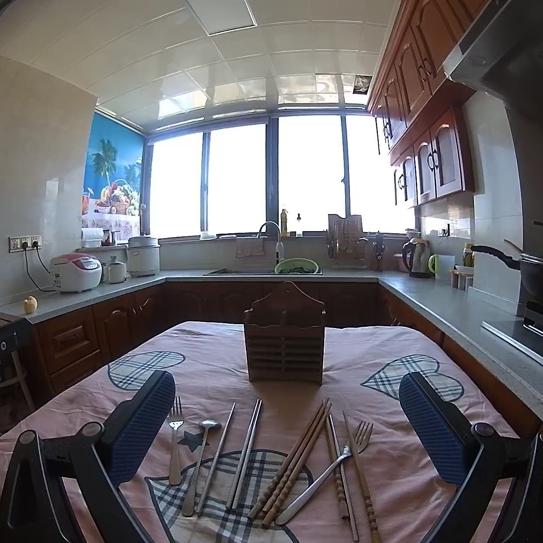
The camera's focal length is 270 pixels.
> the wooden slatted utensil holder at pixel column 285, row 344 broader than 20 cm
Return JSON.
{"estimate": false}
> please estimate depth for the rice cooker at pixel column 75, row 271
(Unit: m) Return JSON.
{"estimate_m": 1.105}
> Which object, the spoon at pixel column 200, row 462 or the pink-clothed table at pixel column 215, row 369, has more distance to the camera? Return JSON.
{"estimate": "pink-clothed table"}
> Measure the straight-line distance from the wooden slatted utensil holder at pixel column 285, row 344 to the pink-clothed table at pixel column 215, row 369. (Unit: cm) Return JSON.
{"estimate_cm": 17.4}
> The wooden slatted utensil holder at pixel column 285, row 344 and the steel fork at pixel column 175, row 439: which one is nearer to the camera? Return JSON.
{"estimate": "steel fork"}
